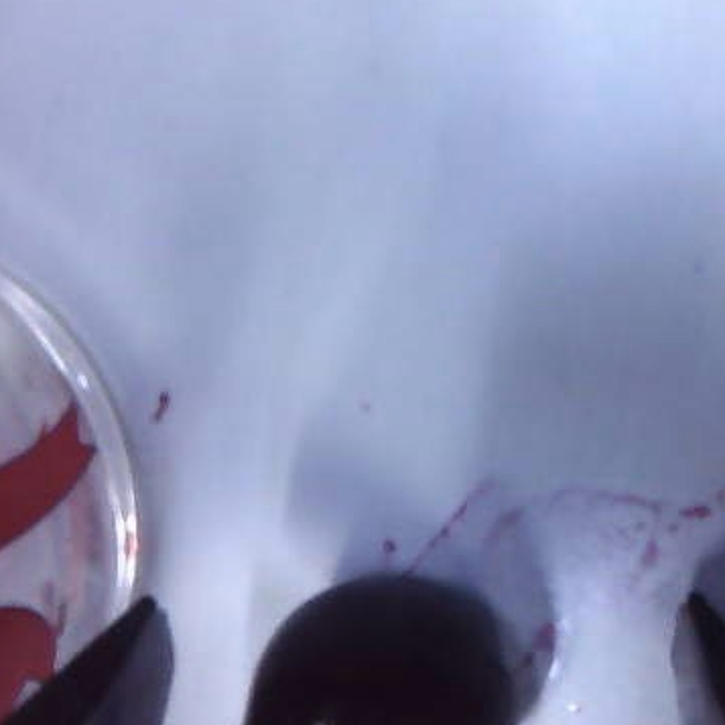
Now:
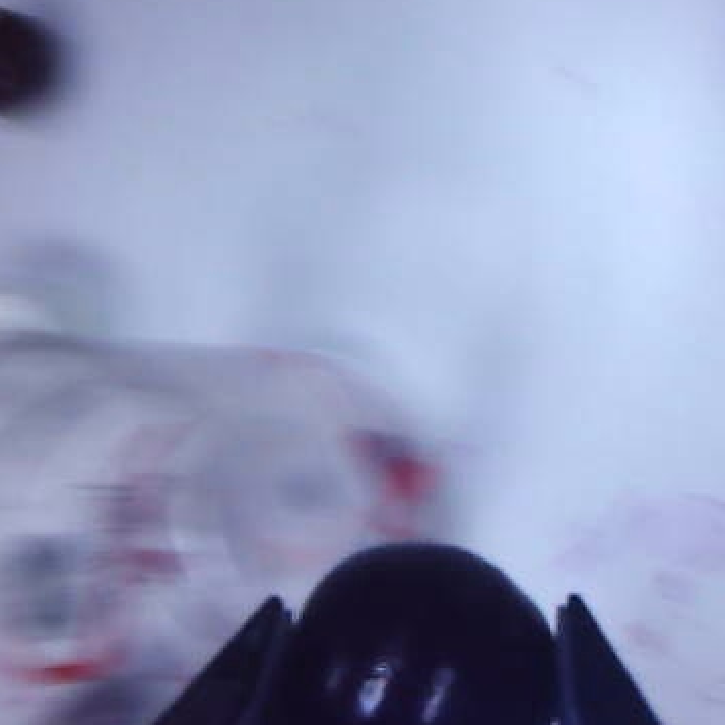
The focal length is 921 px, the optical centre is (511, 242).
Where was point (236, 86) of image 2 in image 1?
out of view
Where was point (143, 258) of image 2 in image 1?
out of view
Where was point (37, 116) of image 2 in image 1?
out of view
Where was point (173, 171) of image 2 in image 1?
out of view
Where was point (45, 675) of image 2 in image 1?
out of view
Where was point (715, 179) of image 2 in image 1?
out of view
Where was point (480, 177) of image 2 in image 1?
out of view
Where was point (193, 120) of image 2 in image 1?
out of view
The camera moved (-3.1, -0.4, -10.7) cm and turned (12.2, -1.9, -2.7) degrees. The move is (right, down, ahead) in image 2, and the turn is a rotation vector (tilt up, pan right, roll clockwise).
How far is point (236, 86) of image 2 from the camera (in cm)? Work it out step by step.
In image 1: out of view, so can't triangulate
Depth ≈ 25.3 cm
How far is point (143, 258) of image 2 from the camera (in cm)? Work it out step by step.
In image 1: out of view, so can't triangulate
Depth ≈ 25.4 cm
